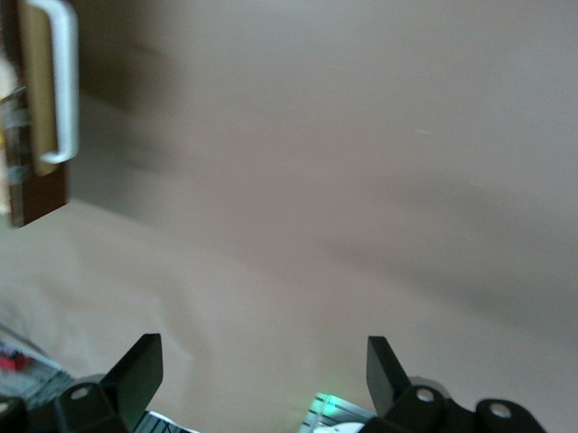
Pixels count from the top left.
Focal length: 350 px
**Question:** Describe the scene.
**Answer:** A mostly bare, pale beige-grey surface fills the view, with soft shadows across it. At the upper left is part of a dark brown wooden object with a white handle. Two black gripper fingers reach in from the bottom, with partly visible items near them.

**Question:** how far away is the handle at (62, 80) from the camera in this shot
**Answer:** 36.4 cm

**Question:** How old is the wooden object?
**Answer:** The photo can't show its age.

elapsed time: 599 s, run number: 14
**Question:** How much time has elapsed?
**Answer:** 599 seconds have elapsed.

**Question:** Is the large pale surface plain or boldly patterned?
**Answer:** Plain, with soft shadows.

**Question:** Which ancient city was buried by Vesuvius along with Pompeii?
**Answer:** Herculaneum

